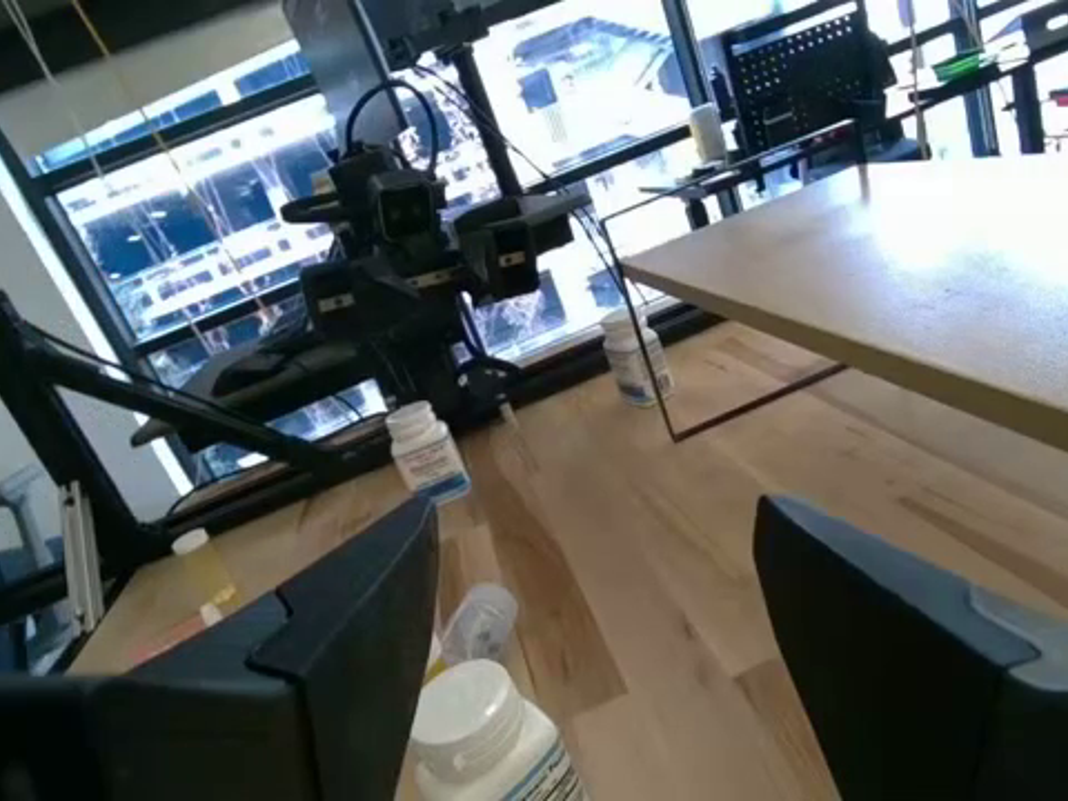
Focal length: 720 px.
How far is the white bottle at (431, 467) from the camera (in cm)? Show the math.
Actual size ≈ 8.9 cm
Endpoints: (405, 406), (446, 502)
Size in the image = √((446 - 405)² + (502 - 406)²) = 104 px
Depth = focal length · actual size / size in the image = 720 · 8.9 / 104 = 61.6 cm
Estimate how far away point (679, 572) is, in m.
0.413
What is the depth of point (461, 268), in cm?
59.7
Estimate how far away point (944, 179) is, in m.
0.414
